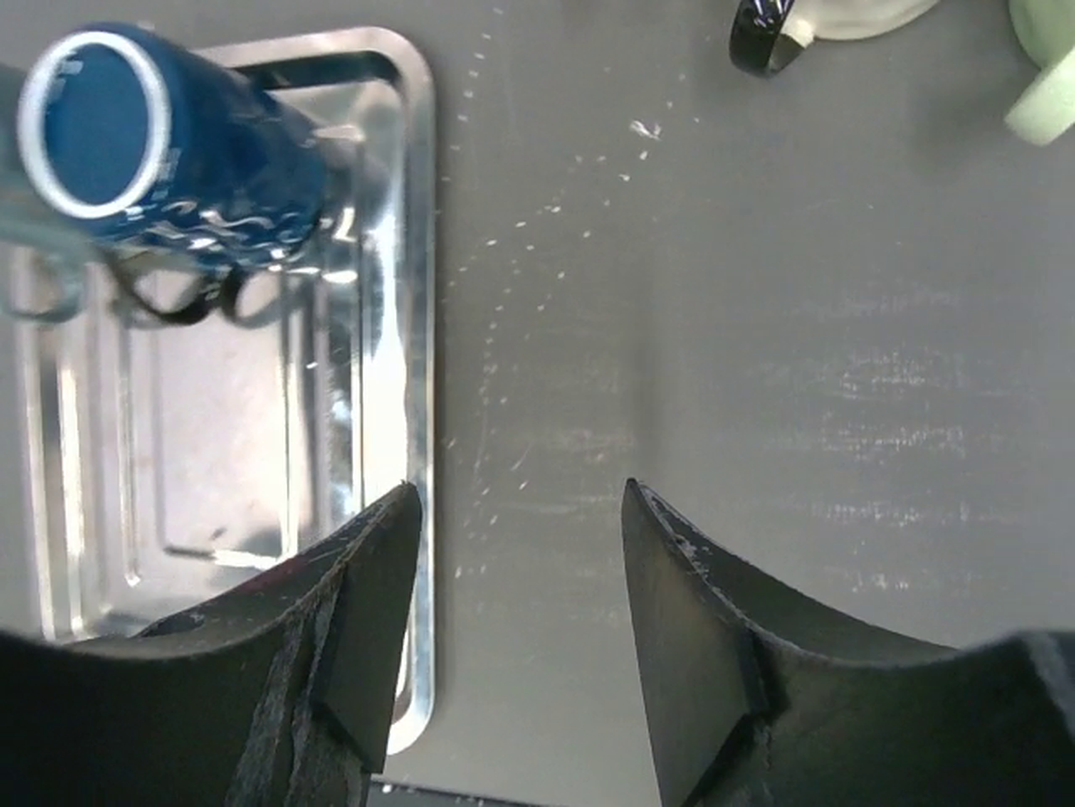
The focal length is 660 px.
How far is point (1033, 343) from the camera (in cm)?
24.5
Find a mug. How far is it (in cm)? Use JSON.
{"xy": [155, 147], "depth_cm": 24.6}
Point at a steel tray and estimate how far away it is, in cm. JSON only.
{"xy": [207, 449], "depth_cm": 35.5}
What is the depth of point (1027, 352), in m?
0.246
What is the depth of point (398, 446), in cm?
32.1
